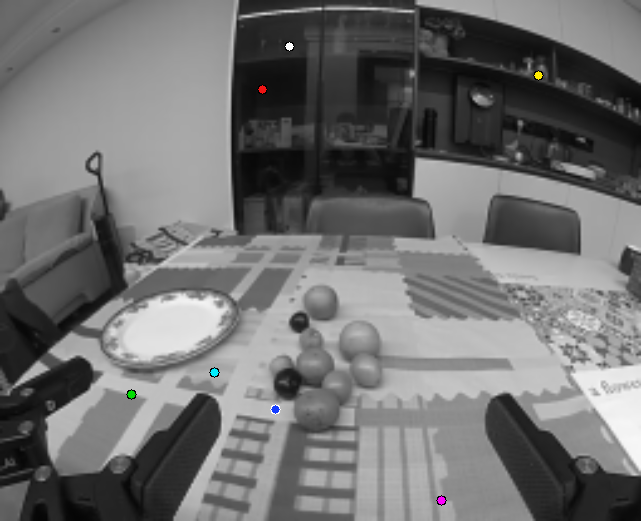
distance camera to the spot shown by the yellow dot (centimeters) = 121.0
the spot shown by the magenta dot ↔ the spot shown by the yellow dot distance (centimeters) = 189.3
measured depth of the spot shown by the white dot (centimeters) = 128.6
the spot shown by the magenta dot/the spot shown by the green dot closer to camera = spot shown by the magenta dot
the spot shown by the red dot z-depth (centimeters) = 143.8
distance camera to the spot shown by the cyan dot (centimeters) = 34.1
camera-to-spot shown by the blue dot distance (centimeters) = 28.9
